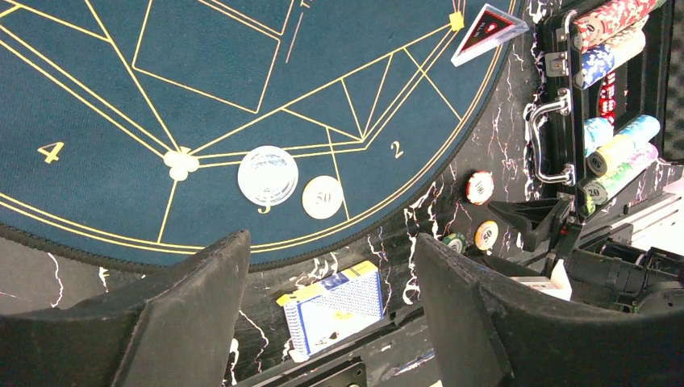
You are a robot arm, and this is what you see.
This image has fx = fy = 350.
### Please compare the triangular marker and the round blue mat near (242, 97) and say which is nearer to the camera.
round blue mat

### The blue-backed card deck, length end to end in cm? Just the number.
10.0

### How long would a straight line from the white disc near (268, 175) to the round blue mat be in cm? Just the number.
6.5

